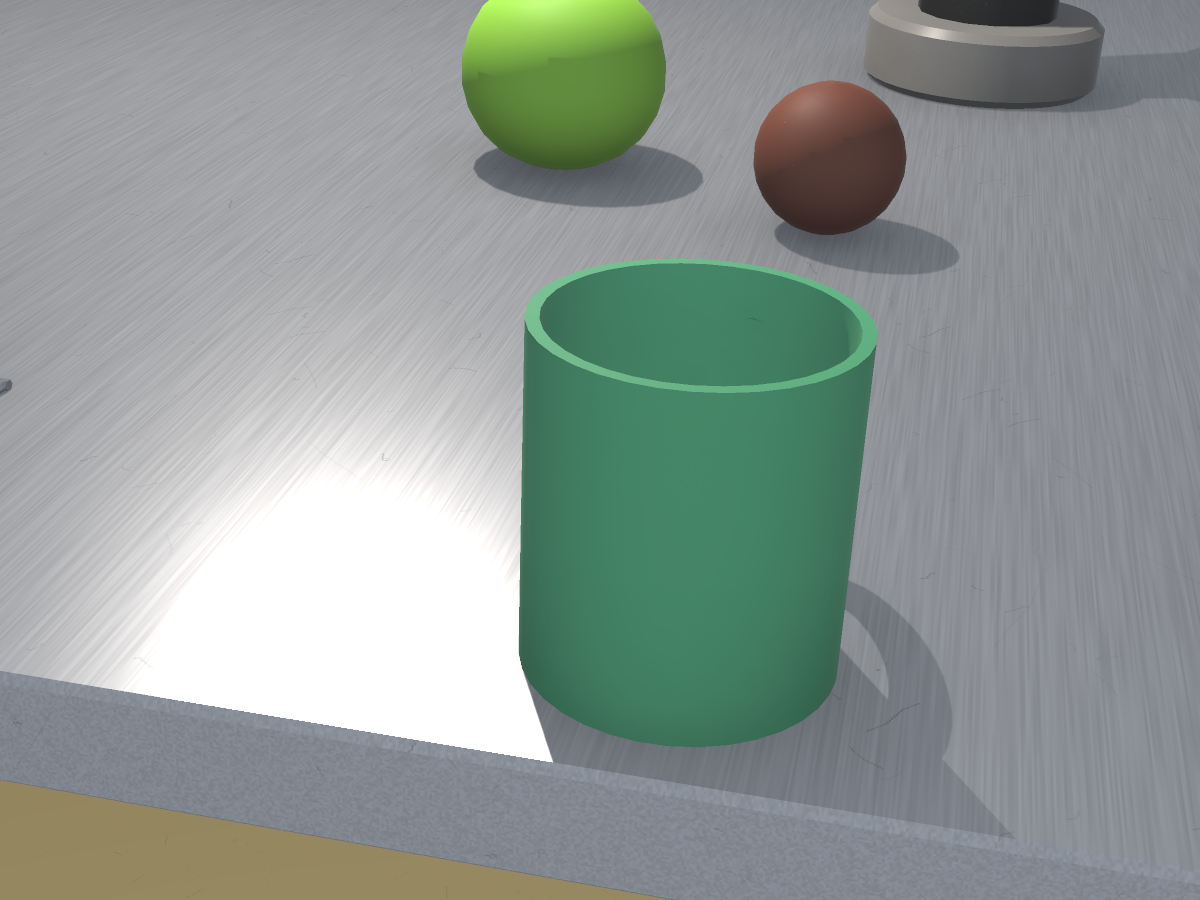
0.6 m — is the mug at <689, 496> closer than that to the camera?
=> Yep
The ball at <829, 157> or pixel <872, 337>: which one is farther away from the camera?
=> ball at <829, 157>
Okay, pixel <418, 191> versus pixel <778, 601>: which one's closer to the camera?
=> pixel <778, 601>
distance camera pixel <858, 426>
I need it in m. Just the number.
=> 0.334
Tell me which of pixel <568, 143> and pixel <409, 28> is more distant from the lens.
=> pixel <409, 28>
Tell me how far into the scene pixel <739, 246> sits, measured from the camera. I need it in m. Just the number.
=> 0.623
